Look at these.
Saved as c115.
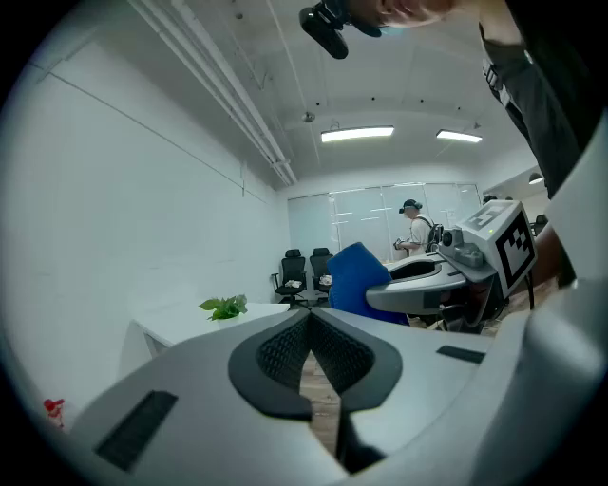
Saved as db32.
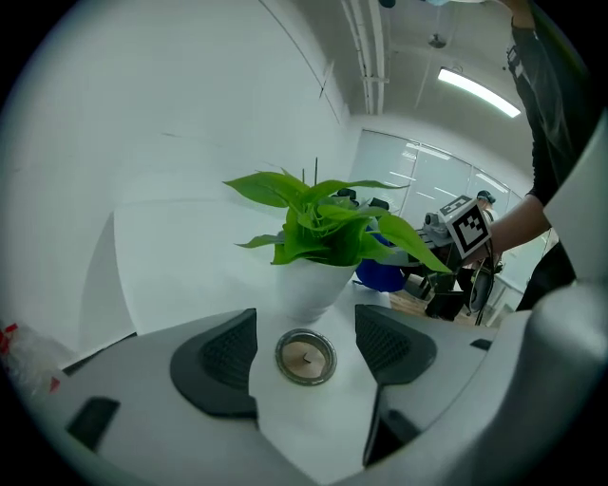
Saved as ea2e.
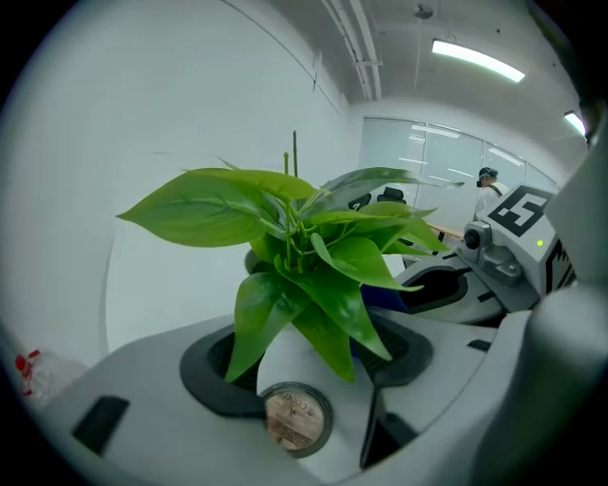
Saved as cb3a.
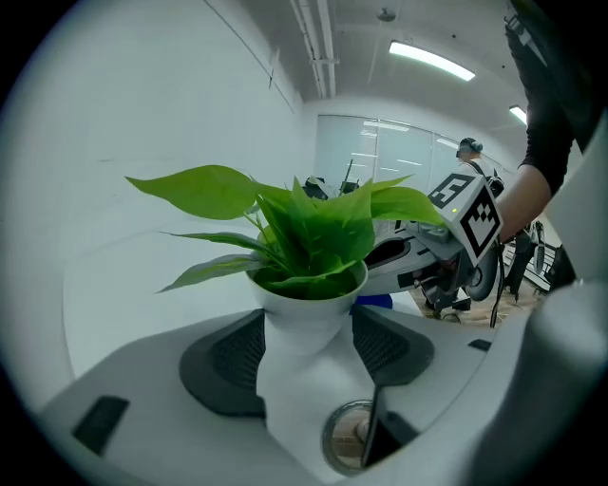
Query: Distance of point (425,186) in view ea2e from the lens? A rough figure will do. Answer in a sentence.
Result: It's roughly 173 cm from the lens.
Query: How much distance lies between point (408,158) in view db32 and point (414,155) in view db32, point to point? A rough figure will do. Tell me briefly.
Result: approx 13 cm
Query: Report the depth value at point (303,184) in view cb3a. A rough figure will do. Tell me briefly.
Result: Maybe 230 cm.
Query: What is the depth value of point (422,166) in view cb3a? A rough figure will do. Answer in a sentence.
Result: Its depth is about 186 cm.
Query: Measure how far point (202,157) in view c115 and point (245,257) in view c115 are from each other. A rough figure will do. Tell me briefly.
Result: Around 130 cm, point to point.
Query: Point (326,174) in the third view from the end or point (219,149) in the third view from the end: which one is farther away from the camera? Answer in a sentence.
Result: Point (326,174) in the third view from the end, it's more distant.
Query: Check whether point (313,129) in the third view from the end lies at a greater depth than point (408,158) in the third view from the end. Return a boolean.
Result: False
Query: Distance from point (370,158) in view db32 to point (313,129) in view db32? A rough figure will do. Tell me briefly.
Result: Best guess: 129 cm.
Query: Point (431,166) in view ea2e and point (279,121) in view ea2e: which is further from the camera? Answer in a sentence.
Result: I think point (431,166) in view ea2e.
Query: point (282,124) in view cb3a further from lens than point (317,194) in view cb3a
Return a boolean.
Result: False
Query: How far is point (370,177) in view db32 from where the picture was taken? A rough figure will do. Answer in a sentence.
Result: Point (370,177) in view db32 sits about 217 cm away.
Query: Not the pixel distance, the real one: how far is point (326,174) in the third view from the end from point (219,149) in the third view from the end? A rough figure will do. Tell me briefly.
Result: Close to 163 cm.
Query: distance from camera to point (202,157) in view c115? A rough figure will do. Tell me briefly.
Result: Around 116 cm.
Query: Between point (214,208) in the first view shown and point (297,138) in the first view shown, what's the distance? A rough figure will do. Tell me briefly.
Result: 219 cm
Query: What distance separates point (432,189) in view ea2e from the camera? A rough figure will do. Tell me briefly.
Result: Roughly 169 cm from the viewpoint.
